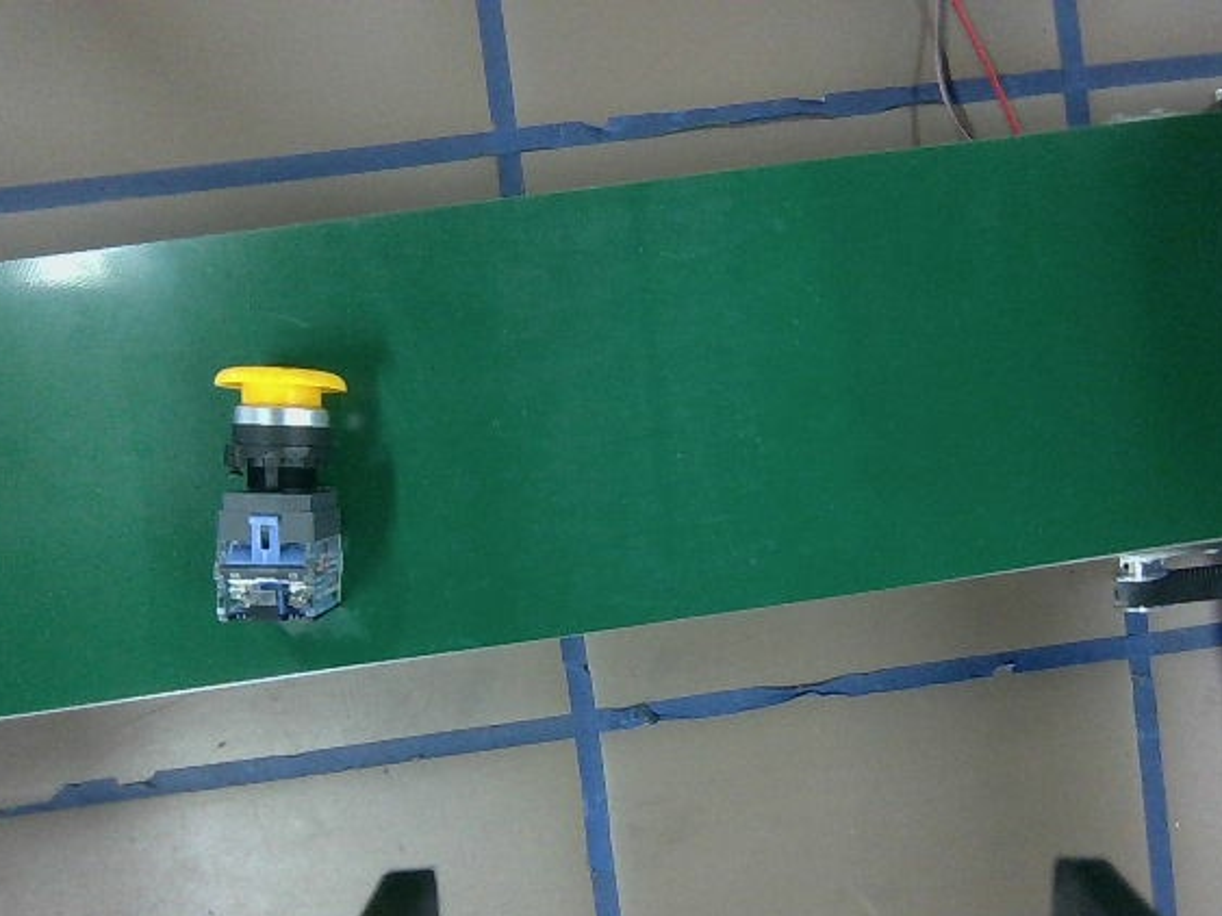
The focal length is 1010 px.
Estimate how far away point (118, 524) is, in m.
0.338
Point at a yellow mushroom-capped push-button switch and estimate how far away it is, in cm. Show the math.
Pixel: (265, 385)
Opposite edges: (222, 387), (346, 387)
Size in the image = 346 − 222 = 124 px
Actual size ≈ 4.1 cm
Distance from the camera = focal length × actual size / size in the image = 1010 × 4.1 / 124 = 33.4 cm
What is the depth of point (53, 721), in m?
0.409
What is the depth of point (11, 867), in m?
0.411
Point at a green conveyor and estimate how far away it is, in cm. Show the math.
Pixel: (643, 402)
Opposite edges: (630, 188), (686, 614)
Size in the image = √((686 − 630)² + (614 − 188)²) = 430 px
Actual size ≈ 14.7 cm
Distance from the camera = focal length × actual size / size in the image = 1010 × 14.7 / 430 = 34.5 cm
